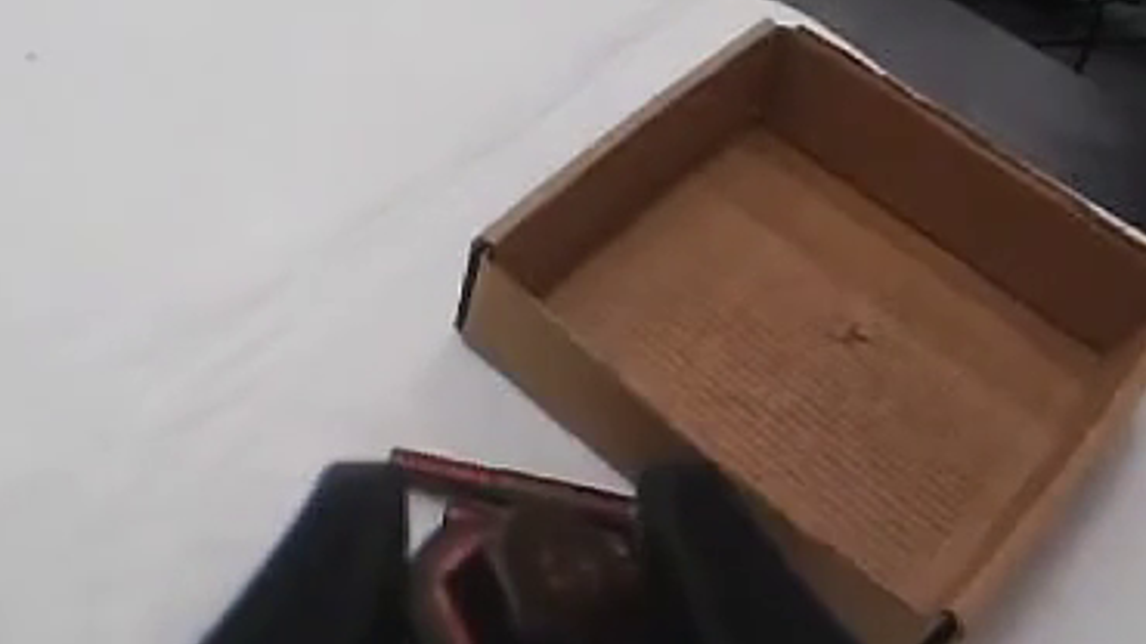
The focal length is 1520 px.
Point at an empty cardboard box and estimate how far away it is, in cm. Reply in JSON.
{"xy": [831, 326], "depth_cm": 45.6}
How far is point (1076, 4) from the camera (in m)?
1.860
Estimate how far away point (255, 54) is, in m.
0.493
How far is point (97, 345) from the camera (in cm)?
40.3
